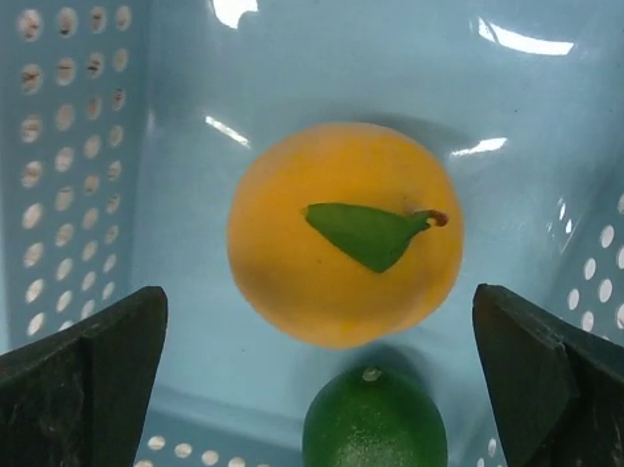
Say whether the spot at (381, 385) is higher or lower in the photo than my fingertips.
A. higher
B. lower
B
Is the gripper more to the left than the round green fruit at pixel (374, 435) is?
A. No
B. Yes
B
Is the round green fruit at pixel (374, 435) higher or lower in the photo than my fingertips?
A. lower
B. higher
A
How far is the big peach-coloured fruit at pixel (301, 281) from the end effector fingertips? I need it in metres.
0.006 metres.
